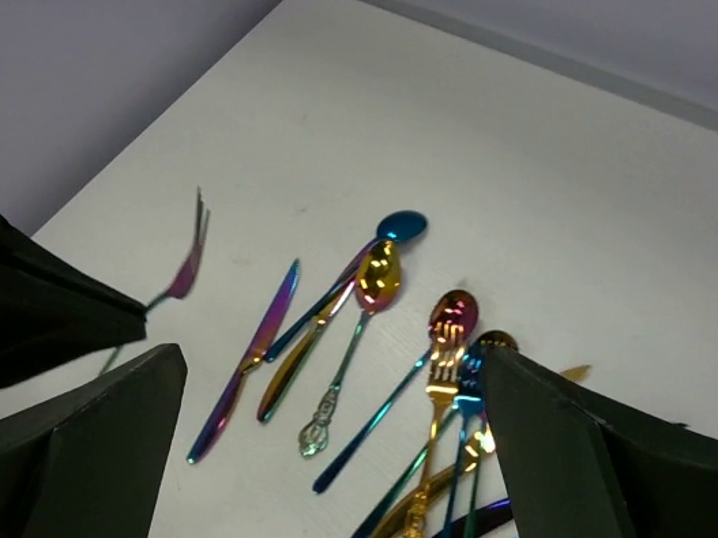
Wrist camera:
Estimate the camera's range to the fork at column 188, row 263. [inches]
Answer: 22.6 in
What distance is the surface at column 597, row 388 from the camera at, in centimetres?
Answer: 42.1 cm
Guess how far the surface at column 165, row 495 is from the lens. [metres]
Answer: 0.458 m
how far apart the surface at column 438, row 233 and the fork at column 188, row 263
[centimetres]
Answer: 26.7 cm
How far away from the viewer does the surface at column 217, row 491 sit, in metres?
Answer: 0.450 m
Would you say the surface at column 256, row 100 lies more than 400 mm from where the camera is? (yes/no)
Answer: yes
